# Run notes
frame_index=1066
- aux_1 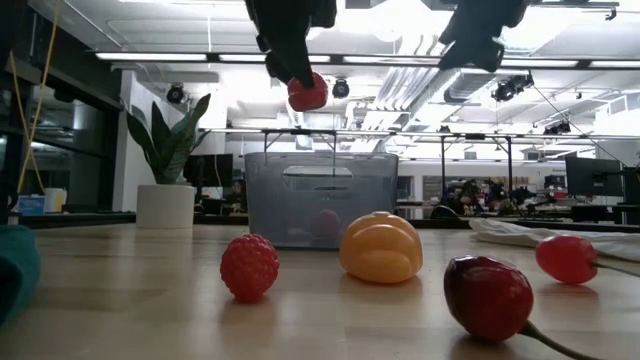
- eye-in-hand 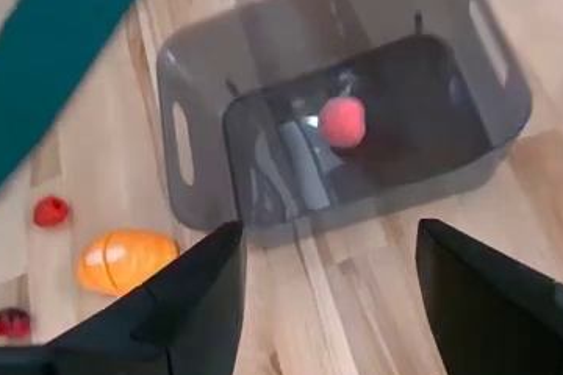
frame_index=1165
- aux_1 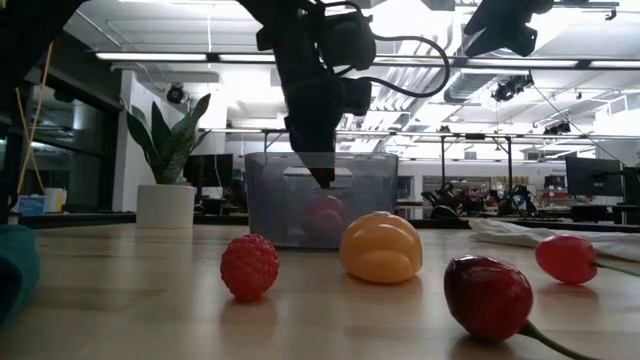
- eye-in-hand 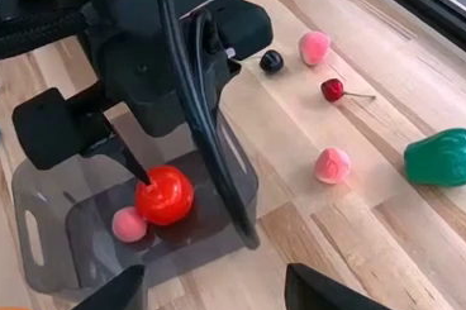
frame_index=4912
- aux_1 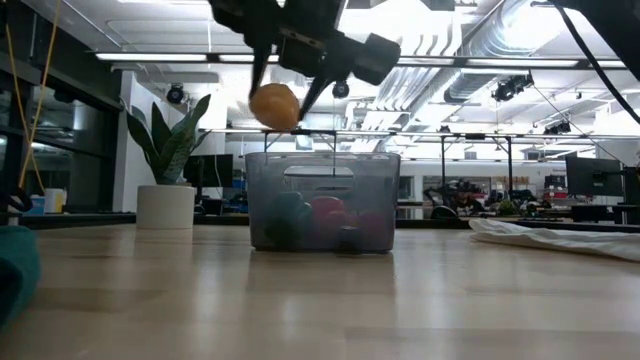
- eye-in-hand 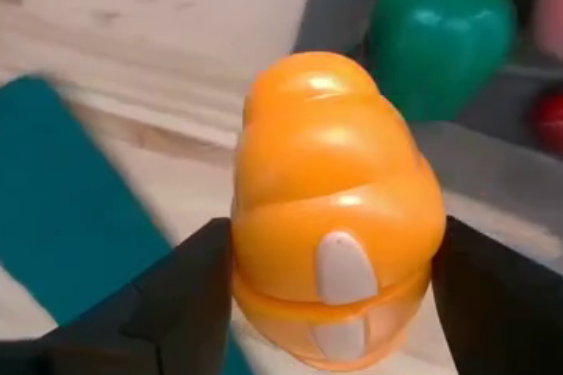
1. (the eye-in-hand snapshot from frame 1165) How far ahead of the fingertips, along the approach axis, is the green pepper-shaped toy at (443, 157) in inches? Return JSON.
{"result_in": 9.1}
